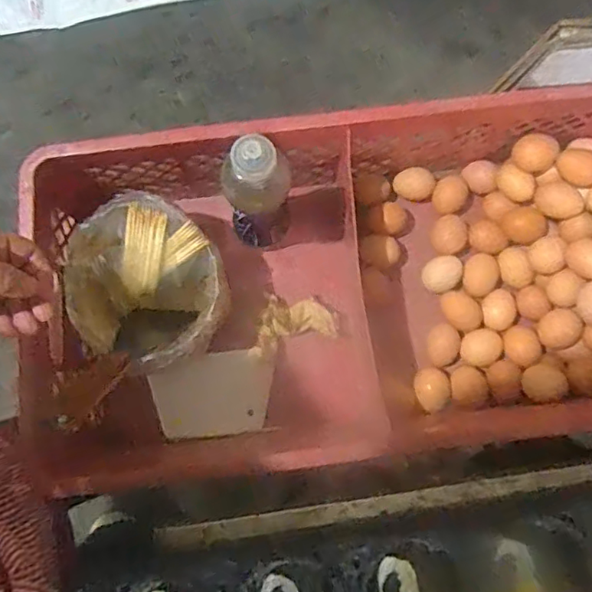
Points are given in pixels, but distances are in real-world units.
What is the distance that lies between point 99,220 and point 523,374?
0.493 m

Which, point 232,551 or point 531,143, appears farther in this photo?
point 531,143

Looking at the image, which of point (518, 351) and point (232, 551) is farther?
point (518, 351)

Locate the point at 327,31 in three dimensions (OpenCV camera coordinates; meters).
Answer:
(0.084, -0.709, 1.411)

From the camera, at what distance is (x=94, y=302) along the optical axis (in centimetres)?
64.0

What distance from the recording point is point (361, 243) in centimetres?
66.5

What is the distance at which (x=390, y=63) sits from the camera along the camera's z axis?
150.7 cm

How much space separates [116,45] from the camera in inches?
54.08

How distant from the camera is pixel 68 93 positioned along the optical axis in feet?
4.520

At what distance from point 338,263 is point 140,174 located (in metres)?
0.258

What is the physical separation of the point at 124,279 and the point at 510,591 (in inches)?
18.68

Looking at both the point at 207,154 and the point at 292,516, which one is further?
the point at 207,154

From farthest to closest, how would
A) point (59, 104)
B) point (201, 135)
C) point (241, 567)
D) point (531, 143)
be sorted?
1. point (59, 104)
2. point (531, 143)
3. point (201, 135)
4. point (241, 567)

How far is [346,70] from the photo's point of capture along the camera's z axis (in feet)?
4.905

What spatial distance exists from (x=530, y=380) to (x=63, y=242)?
531 mm

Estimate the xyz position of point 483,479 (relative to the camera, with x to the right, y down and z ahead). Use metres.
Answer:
(0.159, 0.151, 0.489)

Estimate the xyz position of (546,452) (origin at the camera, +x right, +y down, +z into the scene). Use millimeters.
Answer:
(216, 131, 493)

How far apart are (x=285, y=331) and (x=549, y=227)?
0.335 metres

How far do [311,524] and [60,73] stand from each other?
4.349ft

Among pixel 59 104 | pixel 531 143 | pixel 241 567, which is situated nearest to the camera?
pixel 241 567

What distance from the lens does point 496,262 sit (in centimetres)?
67.4

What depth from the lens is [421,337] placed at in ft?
2.195

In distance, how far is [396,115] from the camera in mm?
543
